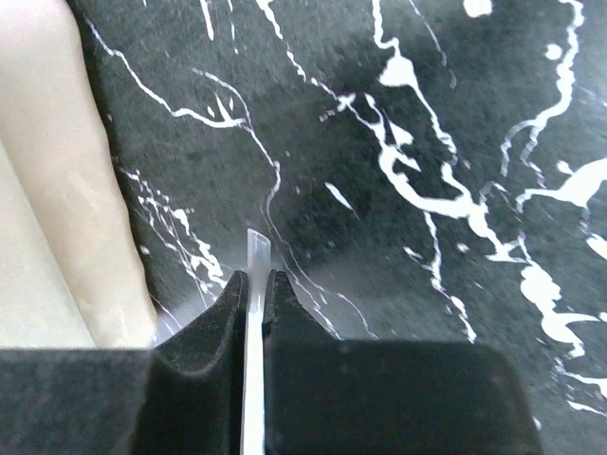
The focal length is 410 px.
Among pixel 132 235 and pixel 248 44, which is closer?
pixel 248 44

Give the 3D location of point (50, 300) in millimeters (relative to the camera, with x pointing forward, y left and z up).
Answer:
(122, 78, -23)

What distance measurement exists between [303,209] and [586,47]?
0.261ft

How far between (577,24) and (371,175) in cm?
5.4

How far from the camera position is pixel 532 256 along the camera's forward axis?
0.365 ft

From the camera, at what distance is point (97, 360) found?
3.2cm

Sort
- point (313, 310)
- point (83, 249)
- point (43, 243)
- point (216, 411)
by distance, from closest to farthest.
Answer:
1. point (216, 411)
2. point (43, 243)
3. point (83, 249)
4. point (313, 310)

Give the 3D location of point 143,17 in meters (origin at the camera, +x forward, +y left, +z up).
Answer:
(0.114, 0.045, 0.059)

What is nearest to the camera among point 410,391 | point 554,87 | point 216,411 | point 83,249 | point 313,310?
point 410,391

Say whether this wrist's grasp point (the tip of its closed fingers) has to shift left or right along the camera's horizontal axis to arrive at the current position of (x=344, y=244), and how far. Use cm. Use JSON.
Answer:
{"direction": "right", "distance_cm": 2.9}

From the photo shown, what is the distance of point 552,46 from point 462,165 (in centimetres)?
3.1

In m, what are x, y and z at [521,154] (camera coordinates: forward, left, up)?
(0.097, -0.050, 0.017)

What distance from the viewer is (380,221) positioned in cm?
12.3

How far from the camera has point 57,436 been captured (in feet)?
0.093

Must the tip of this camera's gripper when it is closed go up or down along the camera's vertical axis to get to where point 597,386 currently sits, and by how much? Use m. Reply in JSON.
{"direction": "down", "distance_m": 0.029}

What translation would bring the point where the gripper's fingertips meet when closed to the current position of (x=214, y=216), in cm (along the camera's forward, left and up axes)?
(0.2, 1.7, 2.3)

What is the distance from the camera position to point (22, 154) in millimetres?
104

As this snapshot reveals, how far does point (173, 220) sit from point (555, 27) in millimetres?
133

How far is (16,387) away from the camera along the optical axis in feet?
0.099

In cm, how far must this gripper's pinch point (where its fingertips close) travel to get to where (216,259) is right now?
2.6

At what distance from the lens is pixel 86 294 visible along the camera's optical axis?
5.52 inches

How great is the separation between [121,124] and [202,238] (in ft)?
0.167

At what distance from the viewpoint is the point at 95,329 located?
0.148m

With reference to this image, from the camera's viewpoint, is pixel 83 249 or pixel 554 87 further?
pixel 83 249

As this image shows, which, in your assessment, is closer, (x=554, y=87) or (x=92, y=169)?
(x=554, y=87)

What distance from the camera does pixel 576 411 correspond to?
0.138m

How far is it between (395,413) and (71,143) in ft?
0.420
